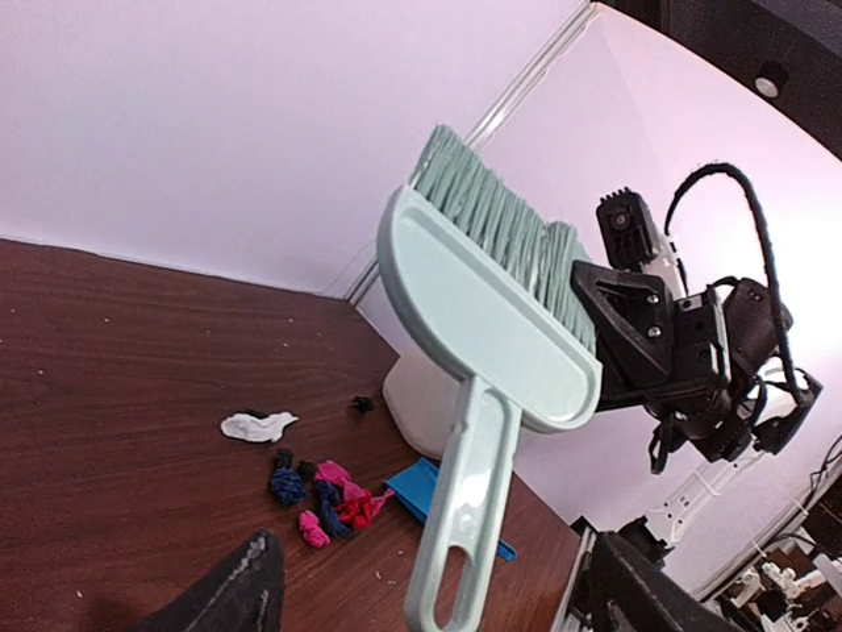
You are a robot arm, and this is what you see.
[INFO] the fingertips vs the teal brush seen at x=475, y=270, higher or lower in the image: Lower.
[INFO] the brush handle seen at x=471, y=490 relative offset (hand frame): Right 9 mm, up 0 mm, forward 23 mm.
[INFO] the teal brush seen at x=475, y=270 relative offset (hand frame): Right 13 mm, up 43 mm, forward 84 mm.
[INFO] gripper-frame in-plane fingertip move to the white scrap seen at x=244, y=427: Left 194 mm, down 174 mm.
